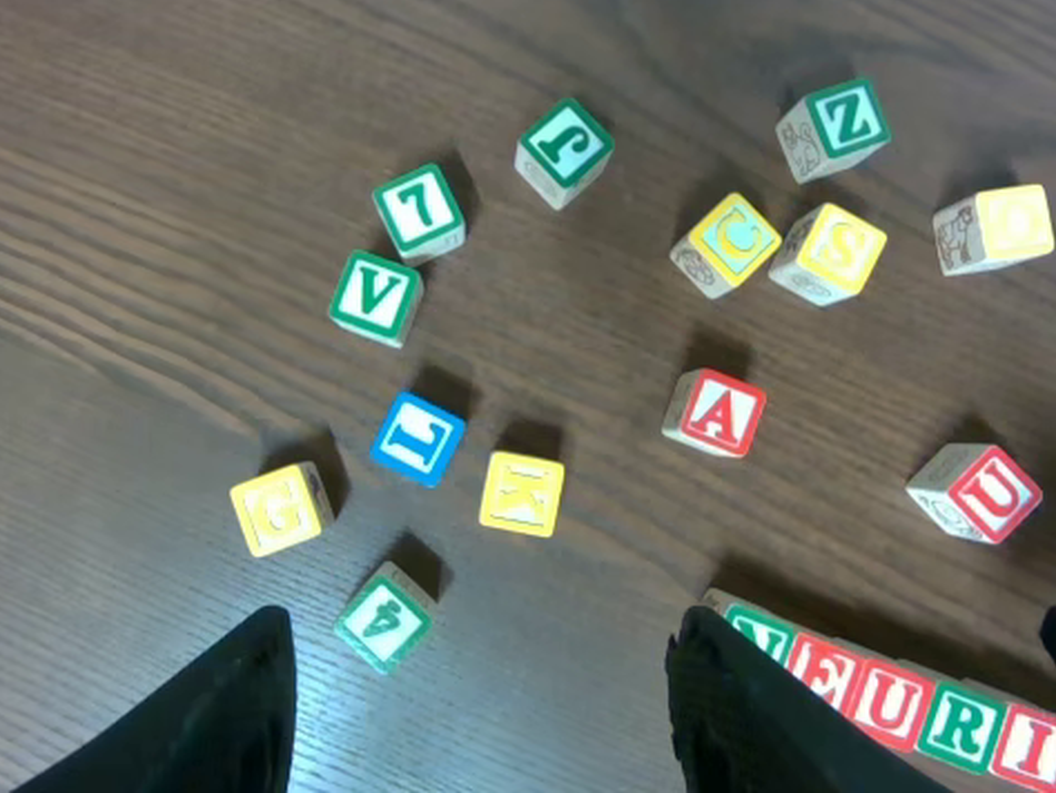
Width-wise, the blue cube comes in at 3cm.
